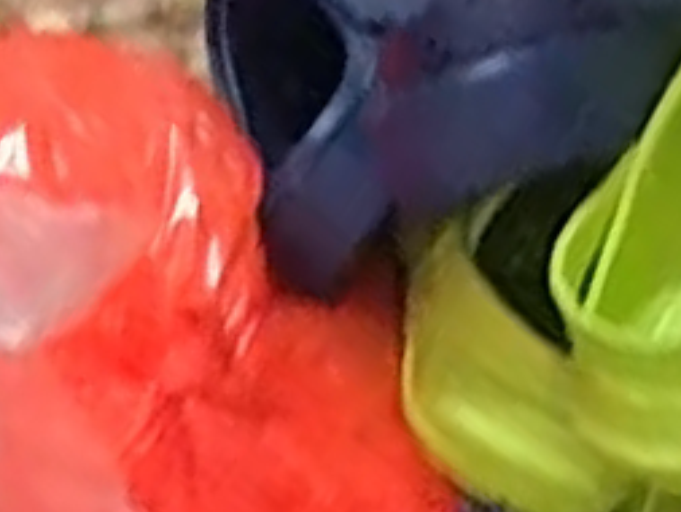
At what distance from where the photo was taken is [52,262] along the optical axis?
48.8 cm

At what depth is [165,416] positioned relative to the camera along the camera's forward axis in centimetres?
58.2

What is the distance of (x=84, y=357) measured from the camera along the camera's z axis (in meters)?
0.566

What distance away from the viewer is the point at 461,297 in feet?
2.138

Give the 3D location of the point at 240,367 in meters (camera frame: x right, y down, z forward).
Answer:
(-0.036, 0.040, 0.600)

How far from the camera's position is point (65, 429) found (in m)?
0.560

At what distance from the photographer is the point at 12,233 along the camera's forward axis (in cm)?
48.7

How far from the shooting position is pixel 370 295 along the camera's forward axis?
2.181 feet

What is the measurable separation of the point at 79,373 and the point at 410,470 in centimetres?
14.0

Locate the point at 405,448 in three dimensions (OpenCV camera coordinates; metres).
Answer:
(0.023, 0.072, 0.635)

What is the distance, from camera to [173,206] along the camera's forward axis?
24.08 inches

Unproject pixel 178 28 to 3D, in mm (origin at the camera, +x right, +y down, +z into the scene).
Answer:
(-88, -124, 895)

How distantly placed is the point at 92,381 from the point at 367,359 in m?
0.124

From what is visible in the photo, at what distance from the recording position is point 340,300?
0.660 meters
